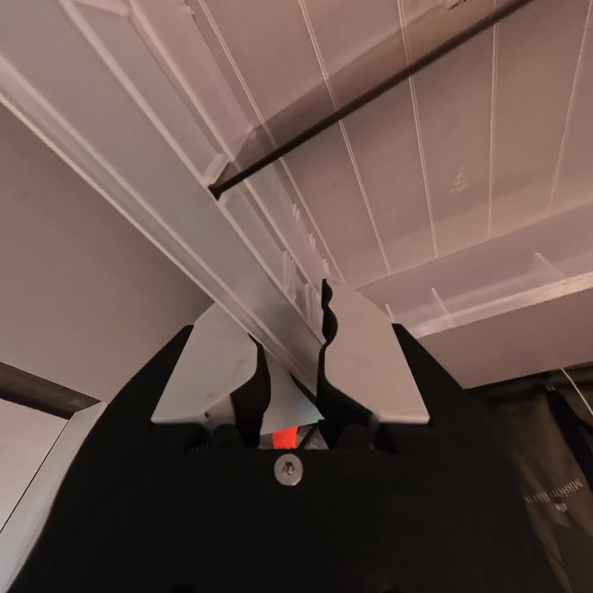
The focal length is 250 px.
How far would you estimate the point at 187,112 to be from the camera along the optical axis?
7.9 centimetres

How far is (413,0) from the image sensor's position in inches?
3.89

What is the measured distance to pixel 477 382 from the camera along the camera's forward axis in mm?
322

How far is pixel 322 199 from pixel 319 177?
1.3cm

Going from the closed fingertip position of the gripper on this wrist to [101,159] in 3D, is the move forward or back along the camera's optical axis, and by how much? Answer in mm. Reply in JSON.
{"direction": "back", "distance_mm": 93}

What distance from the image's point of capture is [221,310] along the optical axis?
0.10 meters

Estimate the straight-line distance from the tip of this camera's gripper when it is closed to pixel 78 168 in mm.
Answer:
105

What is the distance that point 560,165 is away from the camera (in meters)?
0.14

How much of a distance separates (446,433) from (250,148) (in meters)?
0.13

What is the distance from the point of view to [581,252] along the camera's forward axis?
0.487 ft

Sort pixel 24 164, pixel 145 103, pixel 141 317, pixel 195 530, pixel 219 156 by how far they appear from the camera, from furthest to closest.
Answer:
pixel 141 317 → pixel 24 164 → pixel 219 156 → pixel 145 103 → pixel 195 530

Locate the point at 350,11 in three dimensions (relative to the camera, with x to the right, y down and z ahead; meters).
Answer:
(0.022, -0.115, 0.100)

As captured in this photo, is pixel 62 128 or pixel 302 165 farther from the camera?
pixel 302 165

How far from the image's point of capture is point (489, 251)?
173 mm

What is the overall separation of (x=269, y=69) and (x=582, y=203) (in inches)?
8.05

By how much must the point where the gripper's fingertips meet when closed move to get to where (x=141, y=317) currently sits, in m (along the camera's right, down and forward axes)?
(-0.136, 0.028, 0.075)

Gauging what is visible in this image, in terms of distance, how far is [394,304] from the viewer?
0.601 ft

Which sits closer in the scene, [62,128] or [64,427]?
[62,128]

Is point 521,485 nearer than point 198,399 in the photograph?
No

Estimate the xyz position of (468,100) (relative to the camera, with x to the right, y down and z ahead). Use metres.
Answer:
(0.083, -0.095, 0.121)

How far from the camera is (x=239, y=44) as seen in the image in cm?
10.6

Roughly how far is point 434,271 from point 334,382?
0.15 metres

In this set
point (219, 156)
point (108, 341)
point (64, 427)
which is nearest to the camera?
point (219, 156)

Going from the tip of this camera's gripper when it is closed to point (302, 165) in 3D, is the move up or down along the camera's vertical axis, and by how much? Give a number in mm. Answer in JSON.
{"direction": "up", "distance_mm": 64}

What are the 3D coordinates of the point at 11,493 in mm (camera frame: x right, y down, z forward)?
(-1816, 1257, 1588)

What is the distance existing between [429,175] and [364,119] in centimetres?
5.1
